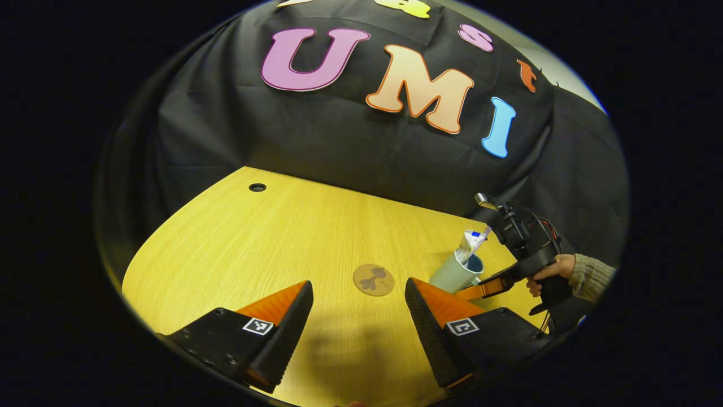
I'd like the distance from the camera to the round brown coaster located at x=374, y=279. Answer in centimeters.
34.4 centimeters.
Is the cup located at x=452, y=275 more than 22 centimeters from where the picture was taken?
Yep.
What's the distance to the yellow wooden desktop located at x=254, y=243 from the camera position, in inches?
12.8 inches.
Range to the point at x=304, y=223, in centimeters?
43.2 centimeters.
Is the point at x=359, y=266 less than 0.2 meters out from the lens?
Nope.
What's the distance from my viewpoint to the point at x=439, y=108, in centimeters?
46.4 centimeters.
